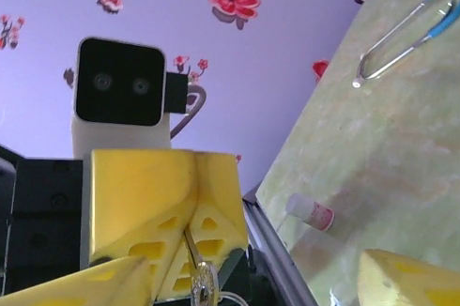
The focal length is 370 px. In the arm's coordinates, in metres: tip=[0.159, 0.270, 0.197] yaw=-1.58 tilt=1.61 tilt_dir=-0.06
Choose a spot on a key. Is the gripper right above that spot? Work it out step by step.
Key: pixel (191, 248)
Spot straight below the gripper: below the image
Offset right in the image: about -0.017 m
Offset up in the image: about 0.019 m
Image right, in the arm's axes = (cos(yaw), sin(yaw)) = (cos(-1.58), sin(-1.58)) = (-0.009, -1.000)
Image up, in the arm's axes = (-sin(yaw), cos(yaw)) = (1.000, -0.009)
Move = offset right * image right + offset up * image up = -0.017 * (-0.009, -1.000) + 0.019 * (1.000, -0.009) = (0.019, 0.017) m
Goal = tip + move = (0.159, 0.270) + (0.019, 0.017) = (0.178, 0.287) m
Distance to move = sqrt(0.019^2 + 0.017^2) = 0.025 m
Lined up (within 0.02 m)? 0.025 >= 0.02, so no
